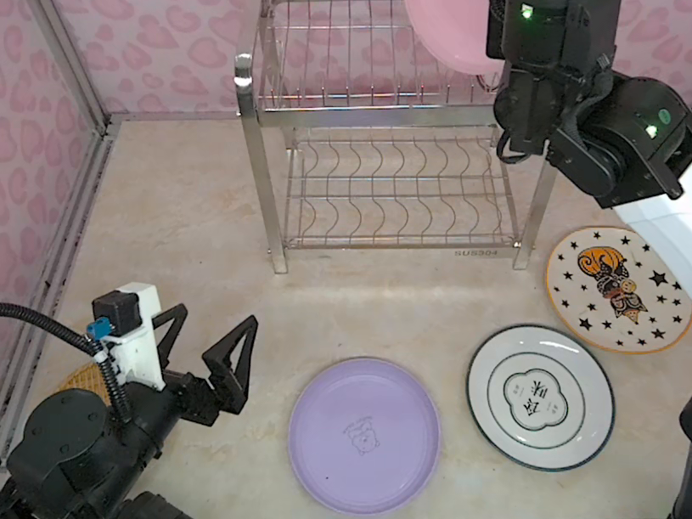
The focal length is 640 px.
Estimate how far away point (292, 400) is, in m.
0.886
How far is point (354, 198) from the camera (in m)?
1.055
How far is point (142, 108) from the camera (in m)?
1.260
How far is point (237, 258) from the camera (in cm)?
102.1
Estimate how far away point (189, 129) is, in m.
1.215
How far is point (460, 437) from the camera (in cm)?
84.8
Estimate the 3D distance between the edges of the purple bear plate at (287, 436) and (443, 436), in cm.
20.6
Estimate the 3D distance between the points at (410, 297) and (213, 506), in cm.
38.9
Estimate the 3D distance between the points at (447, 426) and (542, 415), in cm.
13.1
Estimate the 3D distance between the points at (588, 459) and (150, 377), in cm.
56.8
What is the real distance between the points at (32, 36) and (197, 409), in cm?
76.2
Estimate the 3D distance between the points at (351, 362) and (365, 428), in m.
0.091
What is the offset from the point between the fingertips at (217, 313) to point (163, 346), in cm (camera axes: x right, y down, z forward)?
-5.7, 3.4, 0.2
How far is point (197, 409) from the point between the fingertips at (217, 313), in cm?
10.8
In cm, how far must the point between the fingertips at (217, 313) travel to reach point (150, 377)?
11.1
